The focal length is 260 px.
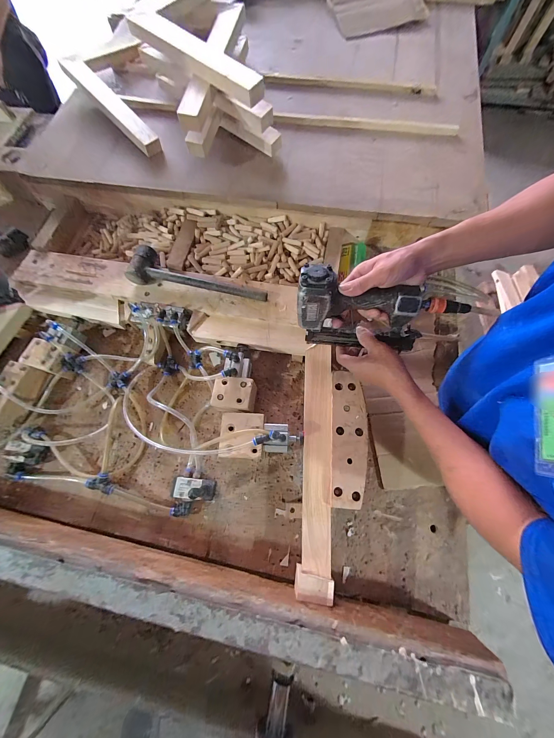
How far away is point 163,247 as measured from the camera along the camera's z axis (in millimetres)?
645

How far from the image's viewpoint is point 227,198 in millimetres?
624

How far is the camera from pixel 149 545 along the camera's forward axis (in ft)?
1.551

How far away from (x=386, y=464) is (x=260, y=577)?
30.8 cm

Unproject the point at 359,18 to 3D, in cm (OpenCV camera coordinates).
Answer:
(26.5, -112.7, 81.9)

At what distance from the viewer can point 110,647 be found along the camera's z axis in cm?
42.7

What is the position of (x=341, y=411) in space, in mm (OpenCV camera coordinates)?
(123, 82, 490)

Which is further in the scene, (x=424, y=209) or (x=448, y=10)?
(x=448, y=10)

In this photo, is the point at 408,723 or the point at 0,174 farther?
the point at 0,174

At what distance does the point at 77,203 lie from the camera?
69.9 centimetres

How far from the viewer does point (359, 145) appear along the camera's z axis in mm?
654

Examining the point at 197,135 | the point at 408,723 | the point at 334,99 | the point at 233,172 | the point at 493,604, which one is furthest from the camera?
the point at 493,604

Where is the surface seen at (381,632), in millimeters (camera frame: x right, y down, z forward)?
(147, 371, 359)

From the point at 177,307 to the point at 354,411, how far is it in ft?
1.463

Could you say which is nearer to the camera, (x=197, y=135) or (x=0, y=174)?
(x=197, y=135)

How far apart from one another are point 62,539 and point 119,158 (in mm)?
851

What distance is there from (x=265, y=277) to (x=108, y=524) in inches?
24.00

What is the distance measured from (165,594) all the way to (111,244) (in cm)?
80.2

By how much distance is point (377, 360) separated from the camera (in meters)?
0.431

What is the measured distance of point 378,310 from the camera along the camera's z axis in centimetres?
42.2

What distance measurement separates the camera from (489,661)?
0.345 meters

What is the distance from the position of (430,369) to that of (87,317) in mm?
793

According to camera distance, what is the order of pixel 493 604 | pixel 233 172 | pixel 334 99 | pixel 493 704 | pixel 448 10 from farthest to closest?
1. pixel 493 604
2. pixel 448 10
3. pixel 334 99
4. pixel 233 172
5. pixel 493 704
